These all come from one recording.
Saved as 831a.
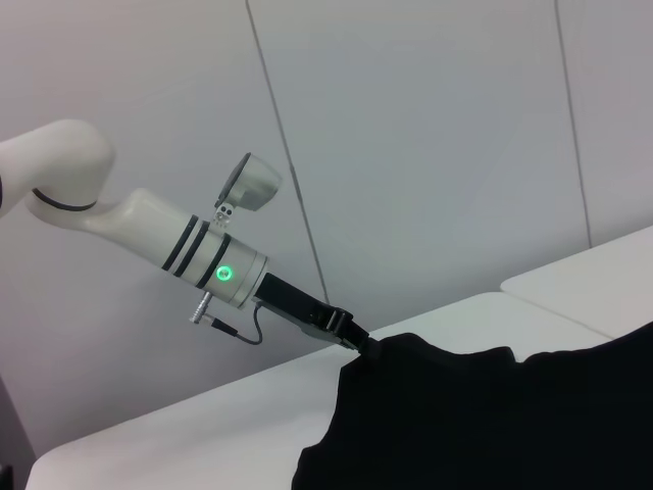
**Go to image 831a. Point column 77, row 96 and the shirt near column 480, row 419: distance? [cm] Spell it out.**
Fifty-three centimetres.

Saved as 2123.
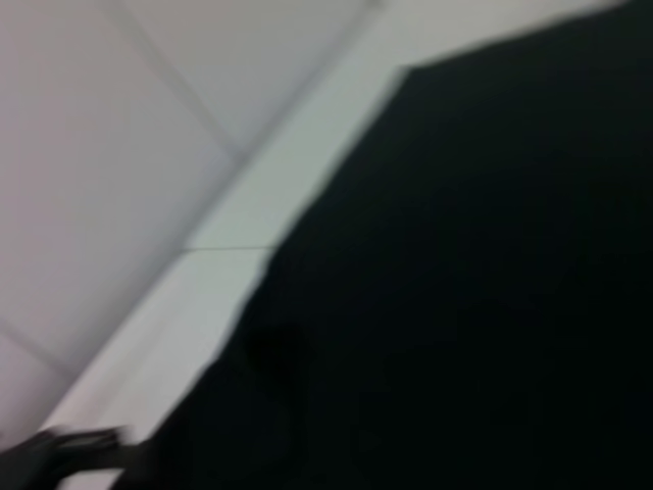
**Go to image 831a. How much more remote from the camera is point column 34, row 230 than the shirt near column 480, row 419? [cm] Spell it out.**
Eighteen centimetres.

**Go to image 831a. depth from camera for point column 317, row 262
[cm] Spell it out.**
Eighty centimetres.

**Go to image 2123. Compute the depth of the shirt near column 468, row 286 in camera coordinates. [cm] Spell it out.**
Forty-six centimetres.

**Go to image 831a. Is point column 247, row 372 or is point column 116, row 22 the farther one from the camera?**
Point column 247, row 372.

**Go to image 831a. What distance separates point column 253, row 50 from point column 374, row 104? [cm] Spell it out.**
Sixteen centimetres.

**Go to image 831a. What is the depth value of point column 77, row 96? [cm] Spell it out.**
Sixty-eight centimetres.

